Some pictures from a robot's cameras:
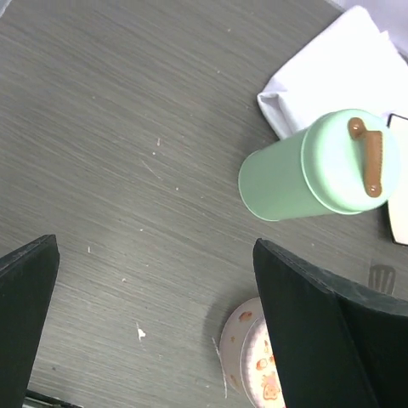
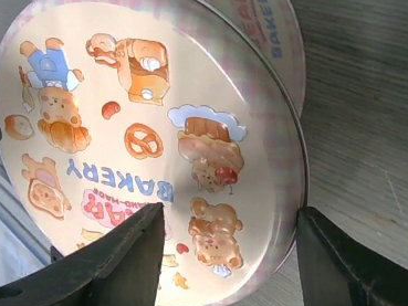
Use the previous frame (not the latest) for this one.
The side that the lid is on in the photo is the right.
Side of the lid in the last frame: left.
